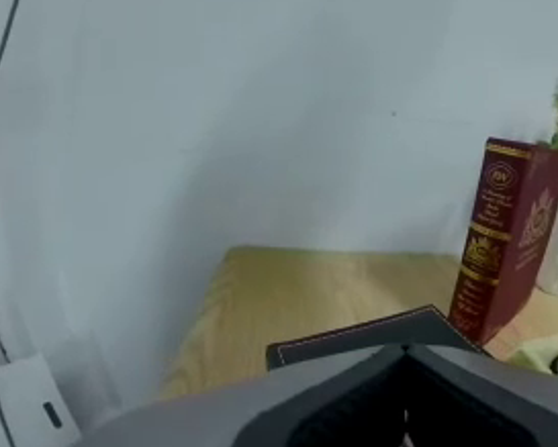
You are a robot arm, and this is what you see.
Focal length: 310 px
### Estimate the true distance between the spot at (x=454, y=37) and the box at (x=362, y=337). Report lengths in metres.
0.457 m

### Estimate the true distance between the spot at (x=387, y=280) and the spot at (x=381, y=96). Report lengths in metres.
0.274 m

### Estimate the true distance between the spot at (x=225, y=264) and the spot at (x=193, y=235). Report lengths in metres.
0.093 m

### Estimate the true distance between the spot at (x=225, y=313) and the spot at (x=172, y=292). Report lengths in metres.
0.239 m

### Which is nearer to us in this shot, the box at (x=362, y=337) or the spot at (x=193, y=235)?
the box at (x=362, y=337)

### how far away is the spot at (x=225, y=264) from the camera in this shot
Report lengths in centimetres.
46.5 cm

